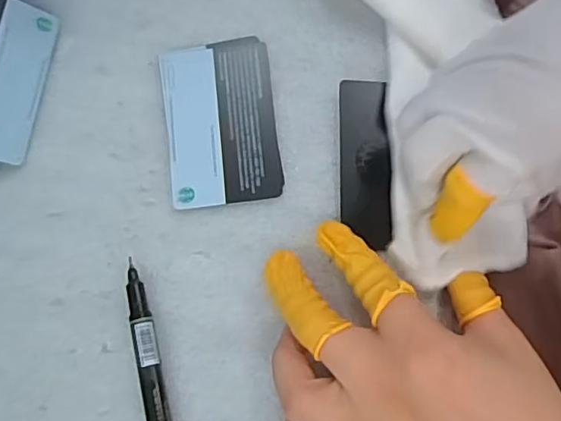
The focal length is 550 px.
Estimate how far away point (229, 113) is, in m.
0.276
